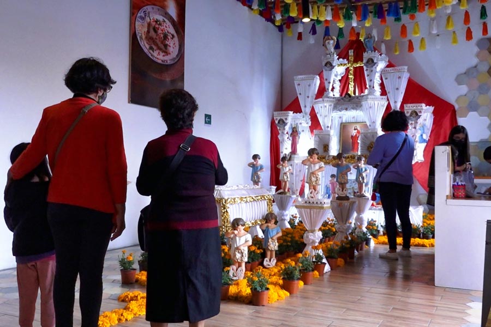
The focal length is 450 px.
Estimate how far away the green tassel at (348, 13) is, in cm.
870.3
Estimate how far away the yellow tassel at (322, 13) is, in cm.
887.5
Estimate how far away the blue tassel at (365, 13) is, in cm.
891.8
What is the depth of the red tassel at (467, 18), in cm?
848.4
